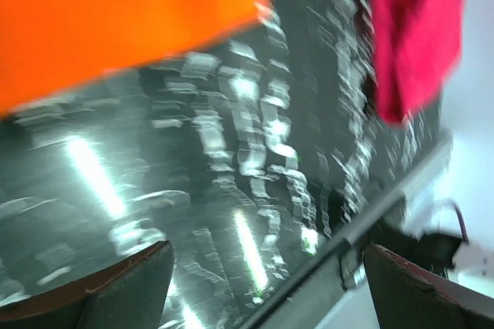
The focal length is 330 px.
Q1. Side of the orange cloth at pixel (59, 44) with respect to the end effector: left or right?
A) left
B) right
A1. A) left

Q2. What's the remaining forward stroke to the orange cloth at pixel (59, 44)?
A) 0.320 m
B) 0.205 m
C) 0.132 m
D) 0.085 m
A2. D) 0.085 m

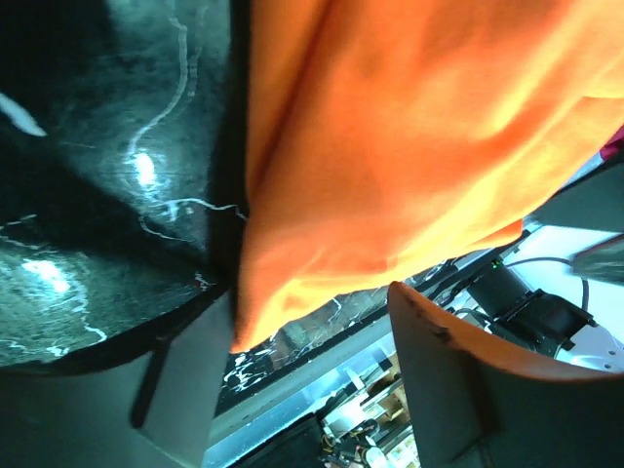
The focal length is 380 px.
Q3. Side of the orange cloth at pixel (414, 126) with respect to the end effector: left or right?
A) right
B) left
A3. A) right

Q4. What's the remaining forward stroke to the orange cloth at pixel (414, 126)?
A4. 0.006 m.

